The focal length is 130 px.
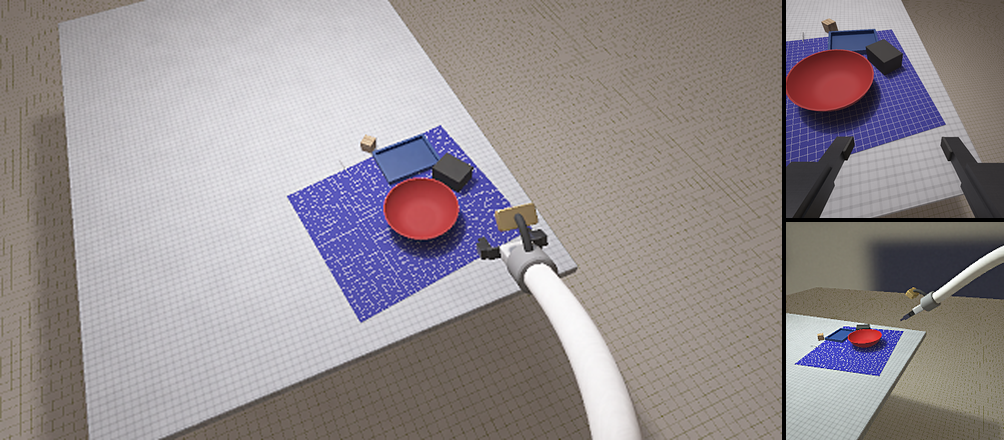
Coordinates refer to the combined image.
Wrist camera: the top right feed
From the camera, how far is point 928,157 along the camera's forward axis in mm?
227

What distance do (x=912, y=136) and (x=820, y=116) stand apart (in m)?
0.18

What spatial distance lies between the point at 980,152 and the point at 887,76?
1.09 metres

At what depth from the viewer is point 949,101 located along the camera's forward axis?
0.29 m

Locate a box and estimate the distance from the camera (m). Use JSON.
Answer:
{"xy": [884, 56], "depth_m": 0.299}

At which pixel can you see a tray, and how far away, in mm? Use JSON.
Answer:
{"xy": [852, 40], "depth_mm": 387}

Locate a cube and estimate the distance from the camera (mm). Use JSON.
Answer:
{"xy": [829, 25], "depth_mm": 383}

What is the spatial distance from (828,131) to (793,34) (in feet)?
1.18

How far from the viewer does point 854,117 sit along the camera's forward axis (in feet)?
0.85

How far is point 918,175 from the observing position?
0.21 metres

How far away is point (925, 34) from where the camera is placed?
6.212 feet

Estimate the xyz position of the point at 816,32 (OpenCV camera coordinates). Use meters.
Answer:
(-0.243, -0.236, 0.404)

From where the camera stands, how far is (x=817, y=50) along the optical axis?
1.177 ft

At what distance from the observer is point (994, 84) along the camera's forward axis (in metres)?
1.44

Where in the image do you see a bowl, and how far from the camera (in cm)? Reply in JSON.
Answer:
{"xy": [829, 80], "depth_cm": 29.9}

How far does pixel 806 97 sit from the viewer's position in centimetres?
25.5

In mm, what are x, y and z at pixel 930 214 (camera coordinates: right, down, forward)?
(226, 665, 810)

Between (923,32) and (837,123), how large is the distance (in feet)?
6.87
